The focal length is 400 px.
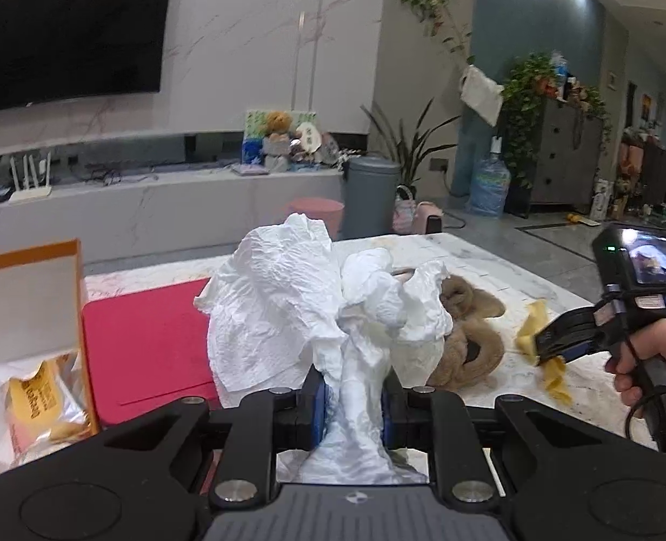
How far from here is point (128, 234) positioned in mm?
1540

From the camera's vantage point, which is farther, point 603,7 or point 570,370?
point 603,7

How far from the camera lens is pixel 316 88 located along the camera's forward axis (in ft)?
6.468

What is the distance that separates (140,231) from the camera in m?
1.564

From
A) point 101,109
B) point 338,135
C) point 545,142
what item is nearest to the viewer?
point 101,109

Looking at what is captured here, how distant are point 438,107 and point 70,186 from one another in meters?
2.143

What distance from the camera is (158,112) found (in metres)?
1.631

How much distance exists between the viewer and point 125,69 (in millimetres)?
1391

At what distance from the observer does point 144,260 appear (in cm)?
157.0

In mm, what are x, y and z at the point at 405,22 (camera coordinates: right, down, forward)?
(404, -1462, 2046)

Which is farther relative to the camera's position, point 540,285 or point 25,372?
point 540,285

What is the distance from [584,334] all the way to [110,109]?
1.876 m

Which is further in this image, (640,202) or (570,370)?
(640,202)

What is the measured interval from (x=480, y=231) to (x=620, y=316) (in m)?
2.238

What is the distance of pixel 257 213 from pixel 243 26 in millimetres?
920

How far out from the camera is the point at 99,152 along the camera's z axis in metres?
1.568

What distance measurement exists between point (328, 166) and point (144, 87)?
1.012 metres

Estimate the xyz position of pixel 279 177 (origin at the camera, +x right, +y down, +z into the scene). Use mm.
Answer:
(-246, -423, 1800)

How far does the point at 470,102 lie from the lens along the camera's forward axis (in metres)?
2.388

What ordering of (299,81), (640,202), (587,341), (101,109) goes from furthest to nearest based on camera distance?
(640,202) > (299,81) > (101,109) > (587,341)

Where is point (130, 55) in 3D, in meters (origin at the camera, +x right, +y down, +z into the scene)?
(-0.861, -0.898, 1.376)

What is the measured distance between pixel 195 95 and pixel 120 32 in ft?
1.619

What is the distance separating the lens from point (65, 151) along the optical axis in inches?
57.86
